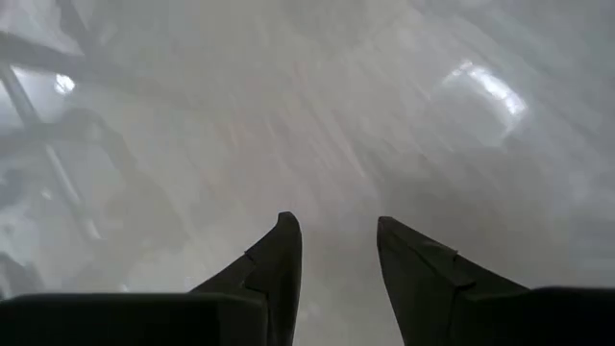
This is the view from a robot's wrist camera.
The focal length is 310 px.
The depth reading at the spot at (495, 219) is 108 mm.
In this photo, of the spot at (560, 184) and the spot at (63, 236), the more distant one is the spot at (63, 236).
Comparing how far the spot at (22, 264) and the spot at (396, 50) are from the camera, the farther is the spot at (22, 264).
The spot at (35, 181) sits 242 mm from the camera.
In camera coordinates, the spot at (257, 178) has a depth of 151 mm.
